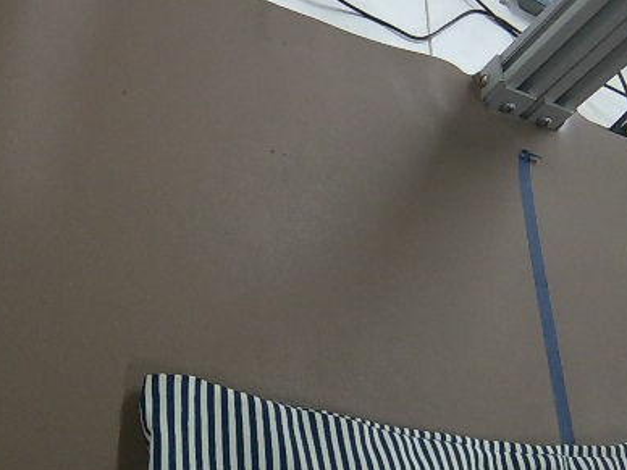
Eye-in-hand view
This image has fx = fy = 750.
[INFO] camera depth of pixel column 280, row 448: 13.5 in.
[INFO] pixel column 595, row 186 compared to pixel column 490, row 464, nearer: Pixel column 490, row 464.
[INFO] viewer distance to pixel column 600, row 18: 18.8 in.
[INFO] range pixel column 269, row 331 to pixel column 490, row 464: 5.3 in.
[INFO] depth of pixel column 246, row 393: 14.1 in.
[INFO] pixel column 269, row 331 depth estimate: 14.9 in.
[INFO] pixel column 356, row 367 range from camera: 15.4 in.
